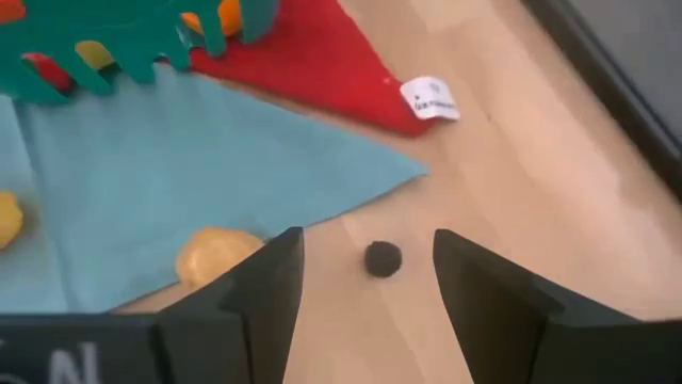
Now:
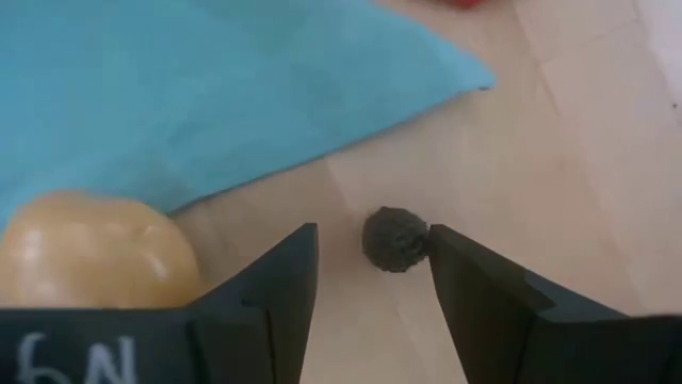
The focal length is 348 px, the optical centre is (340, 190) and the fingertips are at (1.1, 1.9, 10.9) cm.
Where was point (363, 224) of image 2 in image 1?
[363, 251]
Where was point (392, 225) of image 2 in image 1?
[381, 251]
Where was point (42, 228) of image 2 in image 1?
[202, 247]
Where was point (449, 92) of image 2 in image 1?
[406, 178]
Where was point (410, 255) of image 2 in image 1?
[392, 267]
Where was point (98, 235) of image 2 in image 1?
[233, 248]
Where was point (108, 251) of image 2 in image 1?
[240, 254]
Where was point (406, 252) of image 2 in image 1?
[389, 265]
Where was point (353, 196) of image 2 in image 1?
[357, 236]
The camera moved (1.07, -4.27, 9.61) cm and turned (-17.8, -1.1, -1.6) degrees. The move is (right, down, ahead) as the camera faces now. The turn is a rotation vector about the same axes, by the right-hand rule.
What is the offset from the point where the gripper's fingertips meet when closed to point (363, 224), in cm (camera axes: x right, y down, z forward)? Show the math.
In image 1: (363, 251)
Lens distortion: small
Corrected for the turn = (363, 251) rotated by (17.8, 1.1, 1.6) degrees = (369, 143)
Shift in y = 143 - 224 = -81 px
Pixels from centre = 143 - 190 = -47 px
Depth = (focal length * move down - pixels from centre * move ahead) / shift = (348 * (-4.27) - (-47) * 9.61) / (-81) = (-1485.96 - (-451.67)) / (-81) = -1034.29 / (-81) = 12.8 cm
Right of the camera = (x - centre x) * depth / focal length = (363 - 340) * 12.8 / 348 = 0.8 cm
Down from the camera = (y - centre y) * depth / focal length = (224 - 190) * 12.8 / 348 = 1.3 cm
From the fingertips = (right, down, depth) - fingertips = (0.8, 1.3, 12.8) - (1.1, 1.9, 10.9) = (-0.3, -0.6, 1.9) cm
If I closed now, would that point be between the fingertips? no
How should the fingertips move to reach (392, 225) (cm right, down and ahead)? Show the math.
In image 1: (381, 251)
Lens distortion: small
Corrected for the turn = (381, 251) rotated by (17.8, 1.1, 1.6) degrees = (387, 143)
Shift in y = 143 - 225 = -82 px
Pixels from centre = 143 - 190 = -47 px
Depth = (focal length * move down - pixels from centre * move ahead) / shift = (348 * (-4.27) - (-47) * 9.61) / (-82) = (-1485.96 - (-451.67)) / (-82) = -1034.29 / (-82) = 12.6 cm
Right of the camera = (x - centre x) * depth / focal length = (392 - 340) * 12.6 / 348 = 1.9 cm
Down from the camera = (y - centre y) * depth / focal length = (225 - 190) * 12.6 / 348 = 1.3 cm
From the fingertips = (right, down, depth) - fingertips = (1.9, 1.3, 12.6) - (1.1, 1.9, 10.9) = (0.8, -0.6, 1.7) cm
If I closed now, would that point be between the fingertips? no
